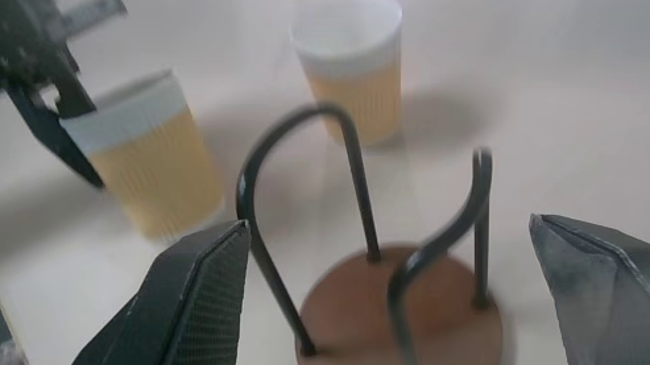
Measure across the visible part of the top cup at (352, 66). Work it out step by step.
Real span: about 6.3 cm
Edge pixels: (303, 66), (399, 67)
Span in pixels = sqrt((399 - 303)^2 + (67 - 66)^2) = 96 px
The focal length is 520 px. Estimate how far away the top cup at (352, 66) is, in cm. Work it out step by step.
Depth = focal length * real span / span in pixels = 520 * 6.3 / 96 = 34.1 cm
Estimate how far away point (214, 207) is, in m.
0.337
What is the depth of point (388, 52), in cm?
32.9
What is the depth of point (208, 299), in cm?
7.6
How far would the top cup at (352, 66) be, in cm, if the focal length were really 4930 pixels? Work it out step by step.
Depth = focal length * real span / span in pixels = 4930 * 6.3 / 96 = 323.5 cm
